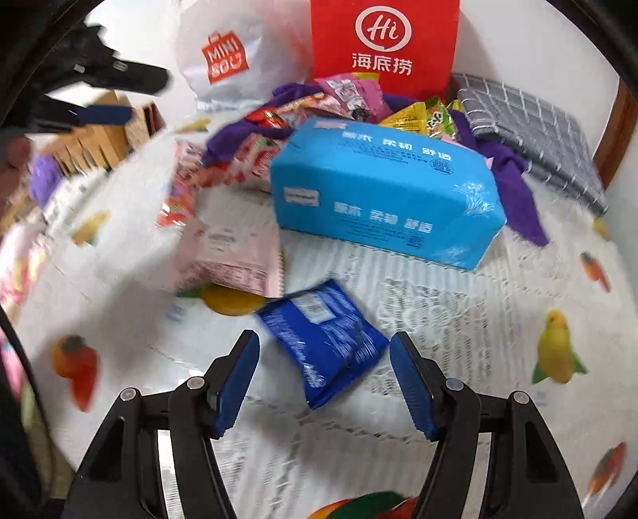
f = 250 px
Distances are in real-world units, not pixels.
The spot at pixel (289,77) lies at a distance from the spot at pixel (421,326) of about 44 centimetres.
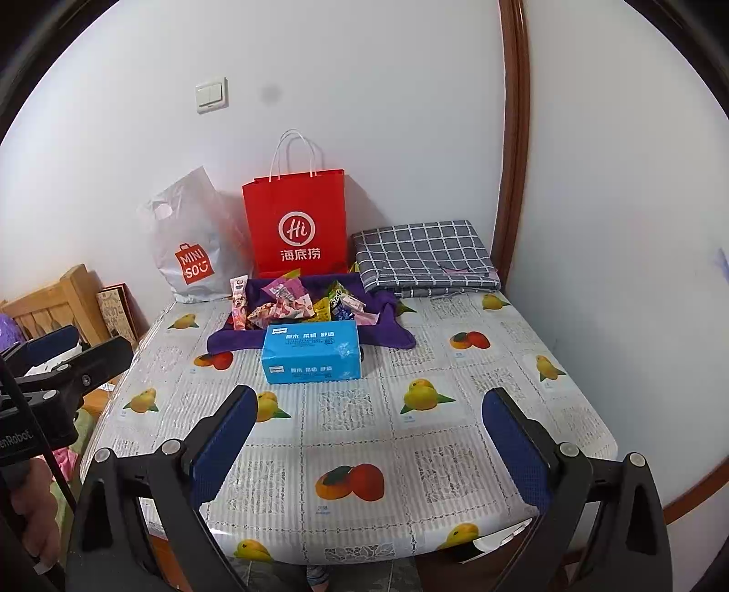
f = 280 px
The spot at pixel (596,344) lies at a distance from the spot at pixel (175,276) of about 101 centimetres.
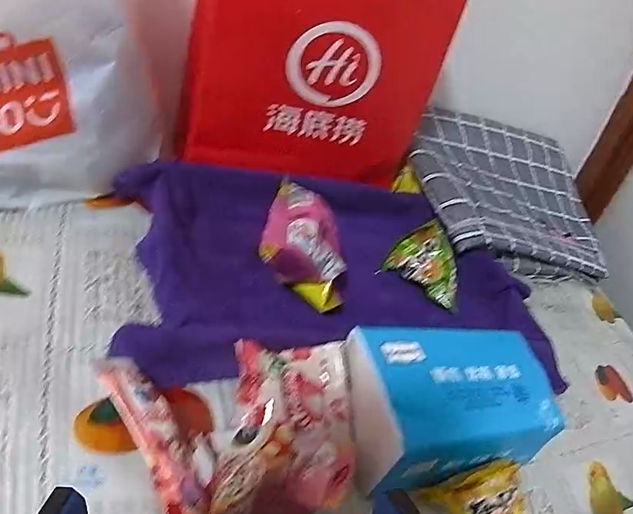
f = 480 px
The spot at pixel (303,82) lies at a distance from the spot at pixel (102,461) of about 35 centimetres.
